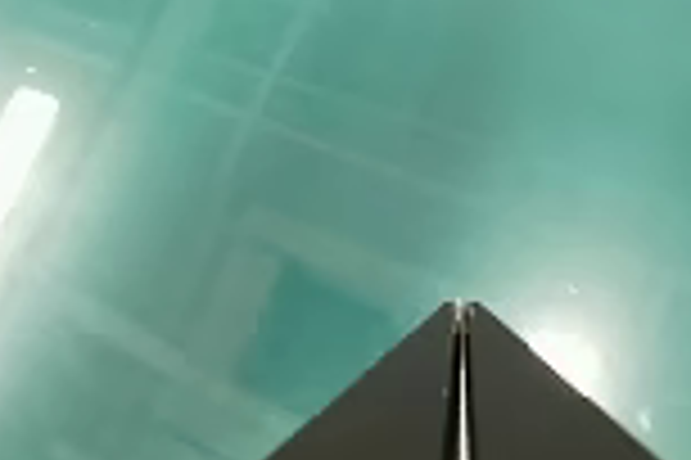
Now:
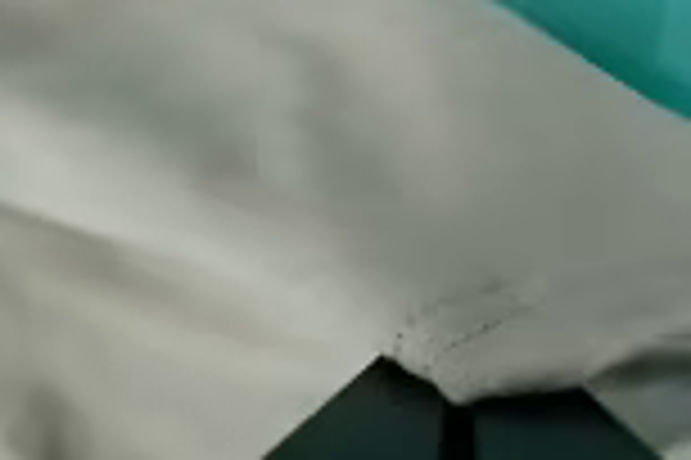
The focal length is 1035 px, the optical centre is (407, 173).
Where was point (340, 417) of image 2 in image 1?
on the gripper
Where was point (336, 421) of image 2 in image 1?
on the gripper
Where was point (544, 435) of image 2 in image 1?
on the gripper
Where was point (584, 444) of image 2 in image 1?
on the gripper
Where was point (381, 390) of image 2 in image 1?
on the gripper
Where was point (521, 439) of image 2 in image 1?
on the gripper
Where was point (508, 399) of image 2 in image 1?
on the gripper
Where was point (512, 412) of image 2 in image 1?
on the gripper
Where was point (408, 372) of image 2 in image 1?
on the gripper
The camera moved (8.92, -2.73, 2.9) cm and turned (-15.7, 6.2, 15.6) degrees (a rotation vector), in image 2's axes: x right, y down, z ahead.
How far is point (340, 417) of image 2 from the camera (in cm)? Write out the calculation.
In image 1: it moves with the camera, so can't triangulate
Depth: about 12.3 cm
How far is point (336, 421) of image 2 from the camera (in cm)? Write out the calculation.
In image 1: it moves with the camera, so can't triangulate
Depth: about 12.2 cm
